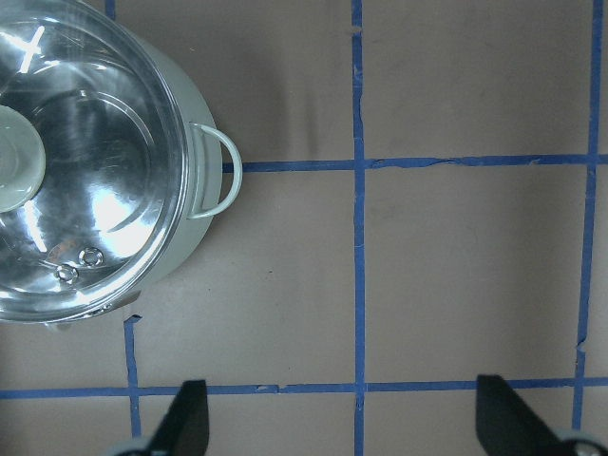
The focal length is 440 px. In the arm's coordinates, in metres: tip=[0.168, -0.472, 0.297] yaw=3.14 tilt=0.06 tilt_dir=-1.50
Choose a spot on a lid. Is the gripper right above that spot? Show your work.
Lid: at (91, 123)
Going straight down, the gripper lands at: (319, 268)
Gap right in the picture ≈ -0.208 m
Gap up in the picture ≈ 0.147 m
Picture right, in the arm's axes = (cos(yaw), sin(yaw)) = (cos(3.14), sin(3.14)) = (-1.000, 0.002)
Picture up, in the arm's axes = (-sin(yaw), cos(yaw)) = (-0.002, -1.000)
Move = gap right * picture right + gap up * picture up = -0.208 * (-1.000, 0.002) + 0.147 * (-0.002, -1.000) = (0.208, -0.147) m
Goal = tip + move = (0.168, -0.472) + (0.208, -0.147) = (0.376, -0.619) m
Length of the move = sqrt(0.208^2 + (-0.147)^2) = 0.255 m
Lined up (within 0.02 m)? 0.255 >= 0.02, so no
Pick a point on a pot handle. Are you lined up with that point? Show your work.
Pot handle: at (237, 163)
Going straight down, the gripper lands at: (319, 268)
Gap right in the picture ≈ -0.062 m
Gap up in the picture ≈ 0.098 m
Picture right, in the arm's axes = (cos(yaw), sin(yaw)) = (cos(3.14), sin(3.14)) = (-1.000, 0.002)
Picture up, in the arm's axes = (-sin(yaw), cos(yaw)) = (-0.002, -1.000)
Move = gap right * picture right + gap up * picture up = -0.062 * (-1.000, 0.002) + 0.098 * (-0.002, -1.000) = (0.062, -0.098) m
Goal = tip + move = (0.168, -0.472) + (0.062, -0.098) = (0.230, -0.570) m
Length of the move = sqrt(0.062^2 + (-0.098)^2) = 0.116 m
Lined up (within 0.02 m)? 0.116 >= 0.02, so no
